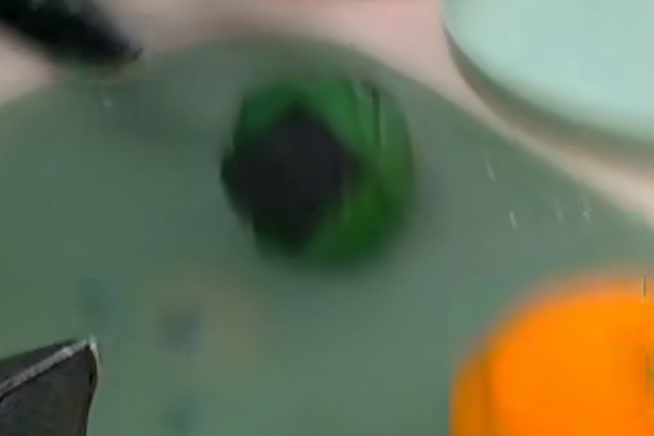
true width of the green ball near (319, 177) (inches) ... 2.3
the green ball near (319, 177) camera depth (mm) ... 235
